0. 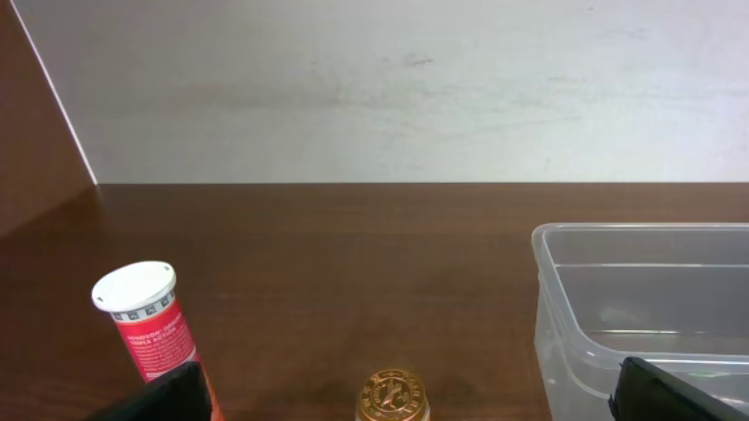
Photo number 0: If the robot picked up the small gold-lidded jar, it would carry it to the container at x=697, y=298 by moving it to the right in the frame.
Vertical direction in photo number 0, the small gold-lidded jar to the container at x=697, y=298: up.
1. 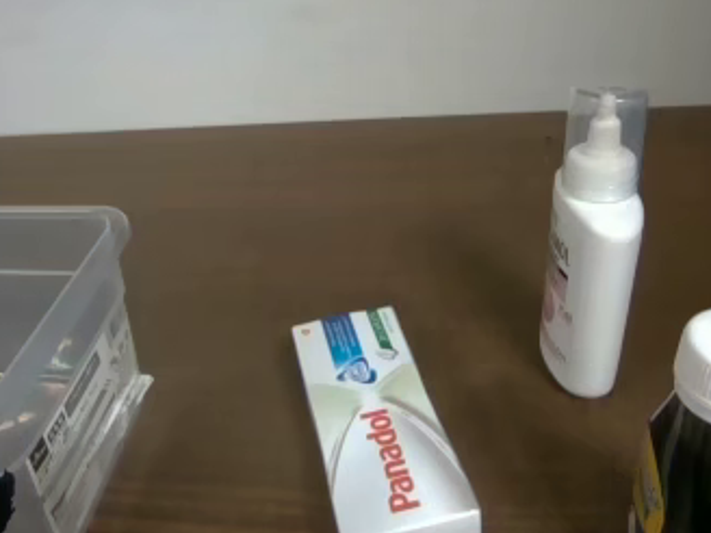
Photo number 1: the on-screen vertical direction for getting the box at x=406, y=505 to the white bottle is up
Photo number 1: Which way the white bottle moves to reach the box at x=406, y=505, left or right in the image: left.
